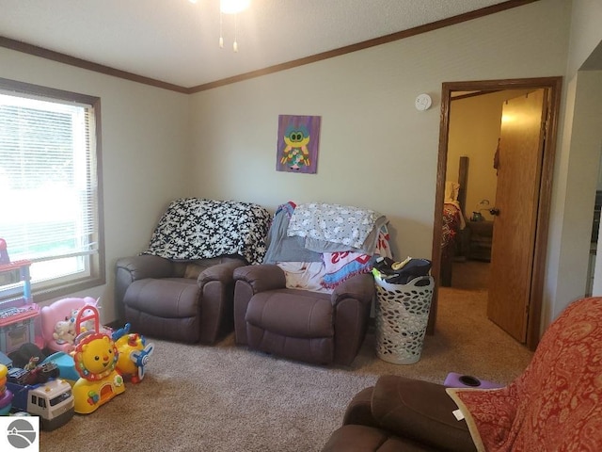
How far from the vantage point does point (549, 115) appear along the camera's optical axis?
316 centimetres

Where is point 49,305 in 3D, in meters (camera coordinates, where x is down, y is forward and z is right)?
(0.56, 3.04, -1.78)

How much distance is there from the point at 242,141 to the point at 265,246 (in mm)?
1070

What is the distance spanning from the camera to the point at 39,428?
2.17 metres

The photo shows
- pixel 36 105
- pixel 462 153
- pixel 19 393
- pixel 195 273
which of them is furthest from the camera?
pixel 462 153

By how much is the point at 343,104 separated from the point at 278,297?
5.83 ft

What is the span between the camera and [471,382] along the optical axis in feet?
6.14

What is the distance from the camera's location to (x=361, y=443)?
4.51 feet

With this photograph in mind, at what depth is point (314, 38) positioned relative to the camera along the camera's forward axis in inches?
131

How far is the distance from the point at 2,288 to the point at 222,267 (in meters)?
1.41

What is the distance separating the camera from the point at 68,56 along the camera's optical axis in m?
3.08

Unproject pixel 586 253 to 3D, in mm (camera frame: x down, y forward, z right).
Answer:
(188, 2914, 1936)

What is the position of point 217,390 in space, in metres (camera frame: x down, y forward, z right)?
(0.99, 2.59, -0.50)

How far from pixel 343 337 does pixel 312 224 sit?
3.43 feet

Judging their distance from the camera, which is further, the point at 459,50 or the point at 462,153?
the point at 462,153

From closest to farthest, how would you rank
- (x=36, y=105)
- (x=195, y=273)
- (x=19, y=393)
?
(x=19, y=393)
(x=36, y=105)
(x=195, y=273)

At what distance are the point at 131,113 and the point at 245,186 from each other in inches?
46.7

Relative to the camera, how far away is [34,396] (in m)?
2.20

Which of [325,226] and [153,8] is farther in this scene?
[325,226]

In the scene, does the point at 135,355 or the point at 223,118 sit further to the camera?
the point at 223,118

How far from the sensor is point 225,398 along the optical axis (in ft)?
8.20

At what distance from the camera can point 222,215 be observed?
3.82 meters

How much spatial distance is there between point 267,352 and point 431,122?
2.19 meters
